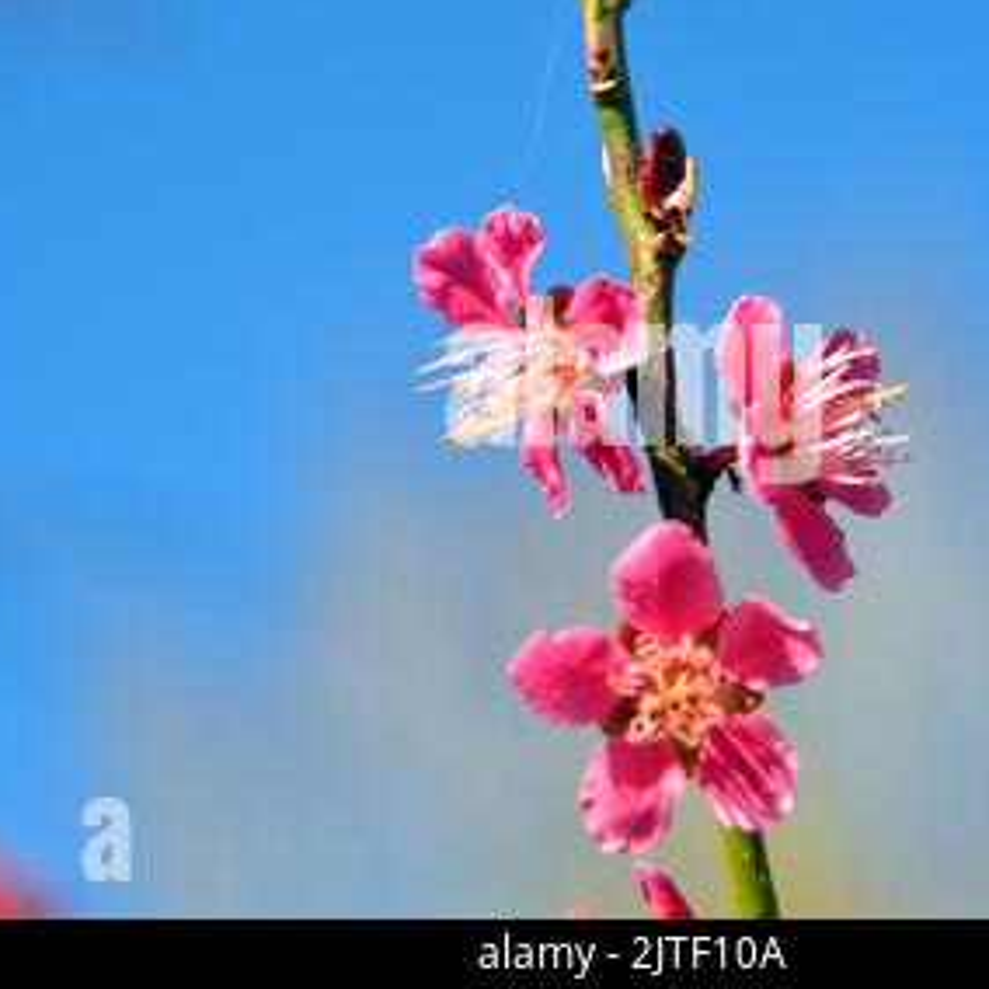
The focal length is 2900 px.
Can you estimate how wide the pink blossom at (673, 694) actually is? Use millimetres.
~25mm
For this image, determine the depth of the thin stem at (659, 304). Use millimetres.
~225mm
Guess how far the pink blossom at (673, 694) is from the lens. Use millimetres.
~230mm
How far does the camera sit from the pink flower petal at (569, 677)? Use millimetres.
~231mm
